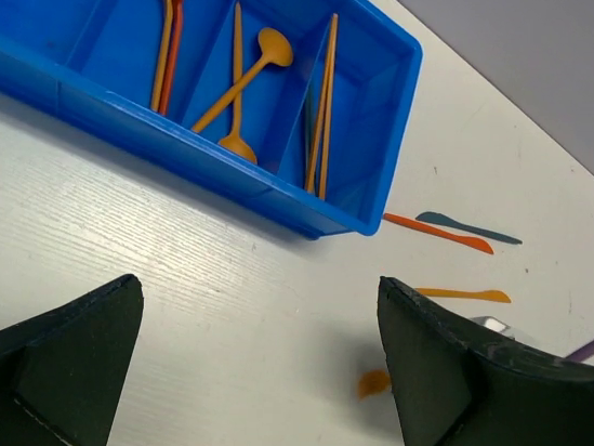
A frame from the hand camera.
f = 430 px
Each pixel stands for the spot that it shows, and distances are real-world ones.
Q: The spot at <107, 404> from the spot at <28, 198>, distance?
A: Around 0.242 metres
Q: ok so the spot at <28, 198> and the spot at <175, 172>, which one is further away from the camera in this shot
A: The spot at <175, 172>
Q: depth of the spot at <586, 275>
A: Around 0.663 metres
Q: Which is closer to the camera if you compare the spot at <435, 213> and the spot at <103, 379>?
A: The spot at <103, 379>
